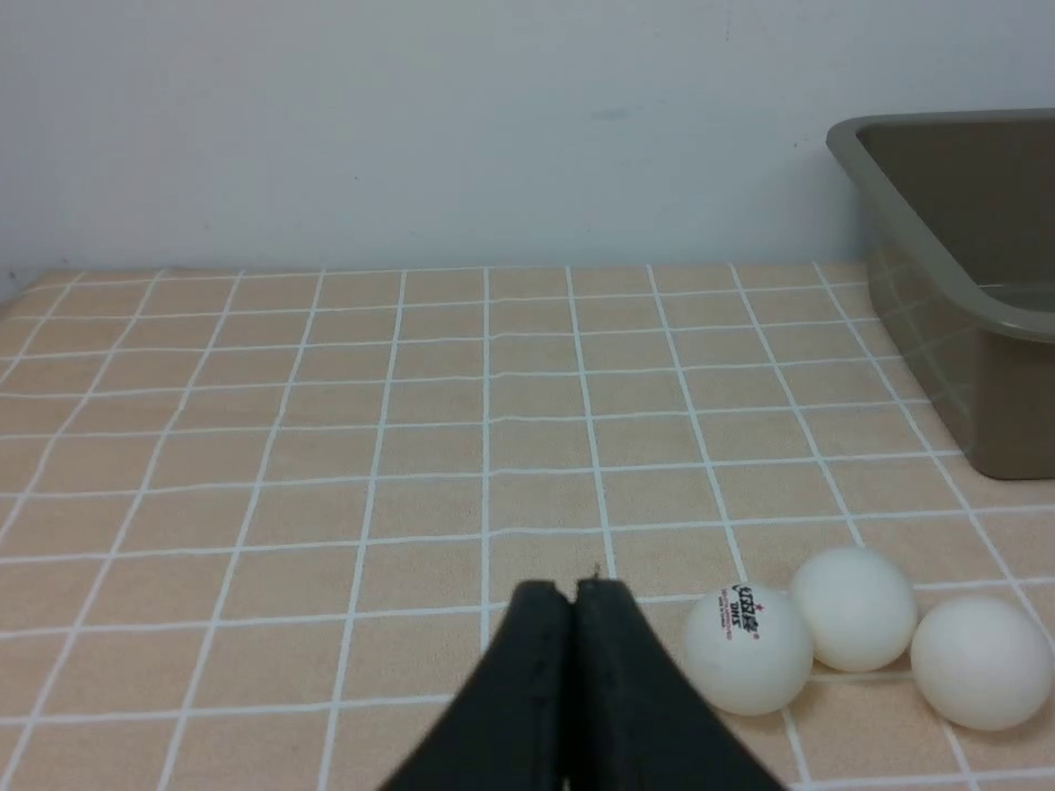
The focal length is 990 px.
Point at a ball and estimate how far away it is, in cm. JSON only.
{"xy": [979, 655], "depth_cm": 28.5}
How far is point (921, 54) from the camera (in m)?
0.520
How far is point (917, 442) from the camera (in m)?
0.425
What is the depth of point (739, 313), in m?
0.526
